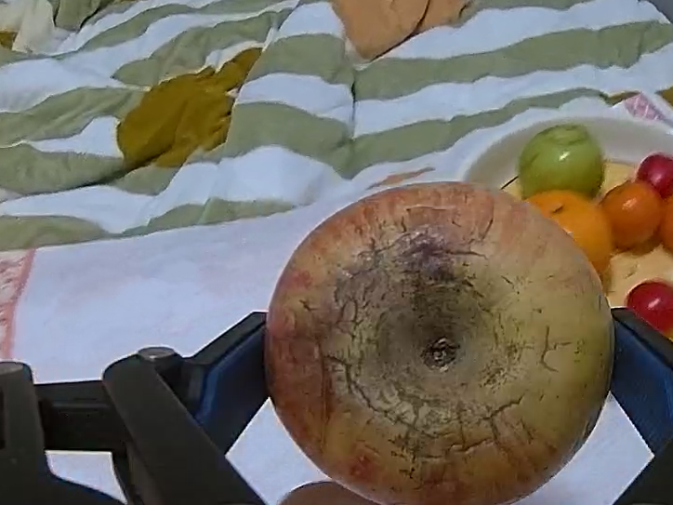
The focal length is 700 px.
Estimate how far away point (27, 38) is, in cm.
90.3
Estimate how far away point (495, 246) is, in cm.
12.5
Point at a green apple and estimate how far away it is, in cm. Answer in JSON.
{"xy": [560, 157], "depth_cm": 39.7}
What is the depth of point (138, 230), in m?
0.653
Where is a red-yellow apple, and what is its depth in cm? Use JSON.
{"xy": [437, 333], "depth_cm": 12.0}
